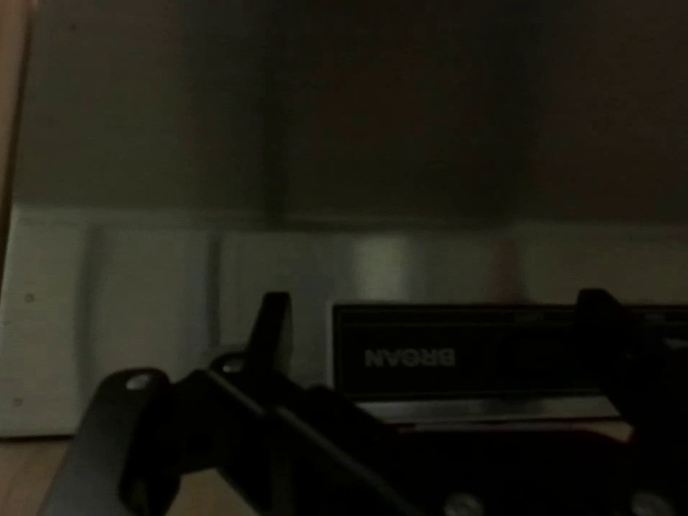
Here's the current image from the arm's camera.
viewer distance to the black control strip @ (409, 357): 16.6 centimetres.
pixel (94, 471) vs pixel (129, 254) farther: Pixel (129, 254).
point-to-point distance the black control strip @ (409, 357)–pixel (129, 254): 9.2 centimetres.
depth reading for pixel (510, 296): 17.8 centimetres.
